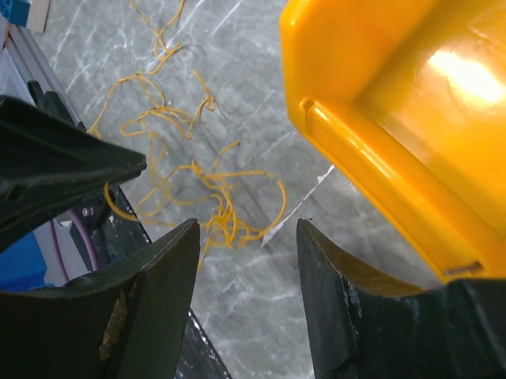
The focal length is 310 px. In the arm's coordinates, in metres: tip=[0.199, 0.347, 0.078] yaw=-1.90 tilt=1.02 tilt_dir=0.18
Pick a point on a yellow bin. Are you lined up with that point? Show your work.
Yellow bin: pixel (396, 83)
Spot straight below the gripper: (310, 214)
Gap right in the picture: about 0.051 m
Gap up in the picture: about 0.072 m
Picture right, in the arm's axes = (cos(yaw), sin(yaw)) = (cos(-1.90), sin(-1.90)) = (-0.323, -0.946)
Picture up, in the arm's axes = (-sin(yaw), cos(yaw)) = (0.946, -0.323)
Move = gap right * picture right + gap up * picture up = 0.051 * (-0.323, -0.946) + 0.072 * (0.946, -0.323) = (0.052, -0.072) m
New position = tip + move = (0.199, 0.347) + (0.052, -0.072) = (0.251, 0.275) m
Length of the move = sqrt(0.052^2 + (-0.072)^2) = 0.089 m
Lined up (within 0.02 m)? 0.089 >= 0.02, so no
